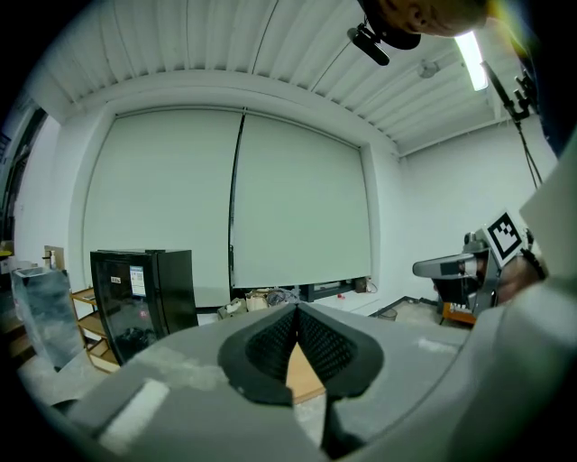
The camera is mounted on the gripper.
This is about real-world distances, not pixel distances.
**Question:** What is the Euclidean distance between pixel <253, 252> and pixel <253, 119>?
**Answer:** 1.49 m

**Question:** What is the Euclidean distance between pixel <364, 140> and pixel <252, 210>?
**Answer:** 1.90 m

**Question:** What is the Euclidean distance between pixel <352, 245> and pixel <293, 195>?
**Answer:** 0.94 m

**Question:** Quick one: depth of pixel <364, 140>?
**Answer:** 1.63 m

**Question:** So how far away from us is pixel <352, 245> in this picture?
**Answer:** 1.60 m

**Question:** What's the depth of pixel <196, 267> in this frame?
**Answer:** 1.02 m

